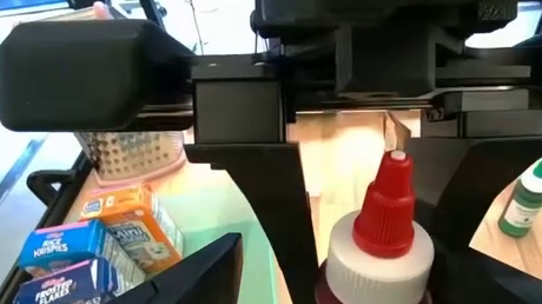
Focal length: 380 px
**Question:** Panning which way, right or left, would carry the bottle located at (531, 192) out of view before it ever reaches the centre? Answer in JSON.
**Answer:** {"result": "left"}

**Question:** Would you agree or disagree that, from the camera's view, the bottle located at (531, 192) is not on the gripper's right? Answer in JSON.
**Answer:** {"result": "disagree"}

